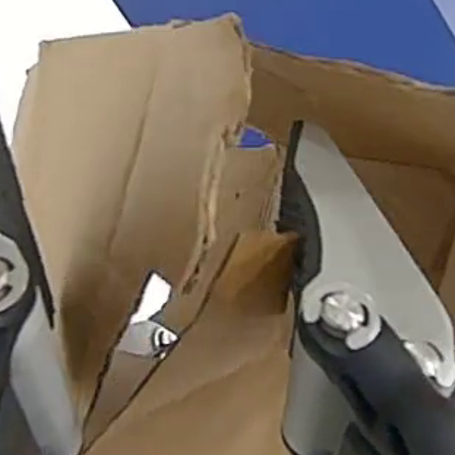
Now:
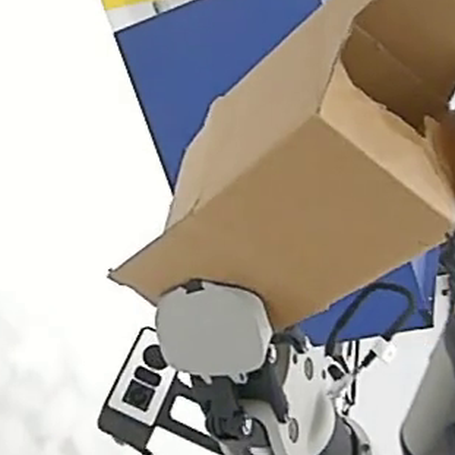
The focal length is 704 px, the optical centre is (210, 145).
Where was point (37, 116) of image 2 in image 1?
out of view
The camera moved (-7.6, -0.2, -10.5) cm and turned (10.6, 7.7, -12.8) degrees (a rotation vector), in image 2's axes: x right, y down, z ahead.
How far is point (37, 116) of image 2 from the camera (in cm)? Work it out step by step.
Same point in image 1: out of view, so can't triangulate
Depth by eye ~ 55.2 cm
